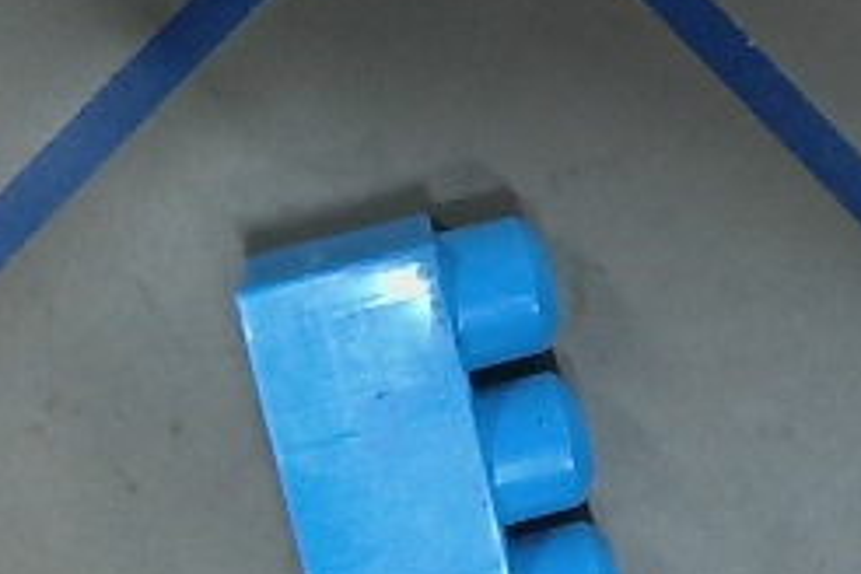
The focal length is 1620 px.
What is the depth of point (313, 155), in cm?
31.8
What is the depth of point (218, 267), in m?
0.318
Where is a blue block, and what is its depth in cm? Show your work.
Location: (414, 453)
Endpoints: (291, 513), (587, 439)
Span in the image = sqrt((587 - 291)^2 + (513 - 439)^2) = 305 px
True span ≈ 5.6 cm
Depth = focal length * true span / span in the image = 1620 * 5.6 / 305 = 29.7 cm
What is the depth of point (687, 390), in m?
0.336
